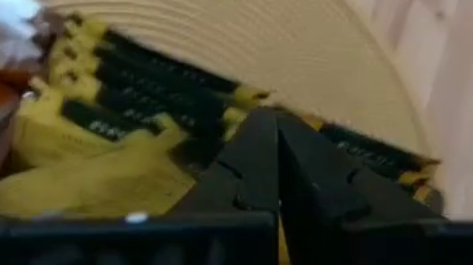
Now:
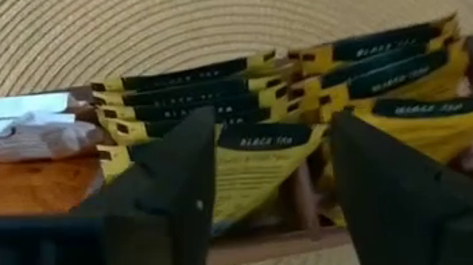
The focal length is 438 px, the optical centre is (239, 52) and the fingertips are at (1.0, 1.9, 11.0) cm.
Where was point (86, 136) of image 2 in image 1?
[21, 60]
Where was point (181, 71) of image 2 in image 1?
[169, 58]
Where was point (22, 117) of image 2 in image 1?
out of view
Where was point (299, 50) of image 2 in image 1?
[288, 108]
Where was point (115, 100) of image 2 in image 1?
[86, 42]
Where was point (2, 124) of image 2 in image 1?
out of view
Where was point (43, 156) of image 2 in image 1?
out of view
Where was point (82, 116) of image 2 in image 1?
[39, 37]
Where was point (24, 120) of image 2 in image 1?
out of view
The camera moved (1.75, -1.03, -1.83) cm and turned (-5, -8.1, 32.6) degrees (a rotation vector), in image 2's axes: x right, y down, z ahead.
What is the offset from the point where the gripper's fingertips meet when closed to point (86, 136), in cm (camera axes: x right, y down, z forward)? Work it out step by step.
Same point in image 1: (21, 60)
Lens distortion: small
Without the rotation = (21, 60) rotated by (5, 8.1, -32.6) degrees = (118, 117)
Shift in x = 118 - 86 = 32 px
Pixels from centre = 118 - 239 = -121 px
Depth = (focal length * move right - pixels from centre * move ahead) / shift = (438 * 1.75 - (-121) * (-1.83)) / 32 = (766.5 - 221.43) / 32 = 545.07 / 32 = 17.0 cm
Right of the camera = (x - centre x) * depth / focal length = (86 - 239) * 17.0 / 438 = -5.9 cm
Down from the camera = (y - centre y) * depth / focal length = (136 - 52) * 17.0 / 438 = 3.3 cm
From the fingertips = (right, down, depth) - fingertips = (-5.9, 3.3, 17.0) - (1.0, 1.9, 11.0) = (-6.9, 1.4, 6.0) cm
Between the fingers? no
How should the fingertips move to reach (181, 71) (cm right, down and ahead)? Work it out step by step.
Same point in image 1: (169, 58)
Lens distortion: small
Without the rotation = (169, 58) rotated by (5, 8.1, -32.6) degrees = (232, 41)
Shift in x = 232 - 181 = 51 px
Pixels from centre = 232 - 239 = -7 px
Depth = (focal length * move right - pixels from centre * move ahead) / shift = (438 * 1.75 - (-7) * (-1.83)) / 51 = (766.5 - 12.81) / 51 = 753.69 / 51 = 14.8 cm
Right of the camera = (x - centre x) * depth / focal length = (181 - 239) * 14.8 / 438 = -2.0 cm
Down from the camera = (y - centre y) * depth / focal length = (71 - 52) * 14.8 / 438 = 0.6 cm
From the fingertips = (right, down, depth) - fingertips = (-2.0, 0.6, 14.8) - (1.0, 1.9, 11.0) = (-3.0, -1.3, 3.8) cm
Between the fingers? no
